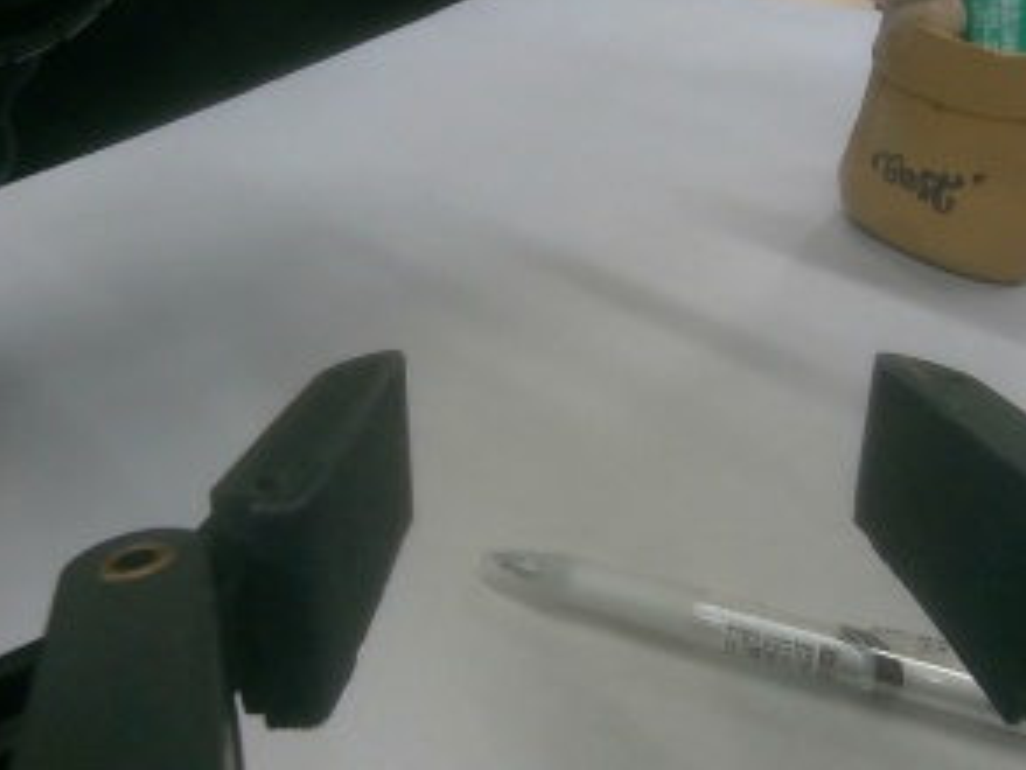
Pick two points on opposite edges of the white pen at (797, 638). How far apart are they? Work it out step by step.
Actual size ≈ 1.2 cm
Edge pixels: (788, 673), (803, 619)
Apparent size = √((803 - 788)² + (673 - 619)²) = 56 px
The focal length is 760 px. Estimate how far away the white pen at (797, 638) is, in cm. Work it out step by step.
Depth = focal length × actual size / apparent size = 760 × 1.2 / 56 = 16.3 cm
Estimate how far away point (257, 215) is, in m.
0.35
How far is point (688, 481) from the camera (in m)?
0.21
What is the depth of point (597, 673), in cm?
17.0
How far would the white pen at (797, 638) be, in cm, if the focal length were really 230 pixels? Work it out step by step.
Depth = focal length × actual size / apparent size = 230 × 1.2 / 56 = 4.9 cm
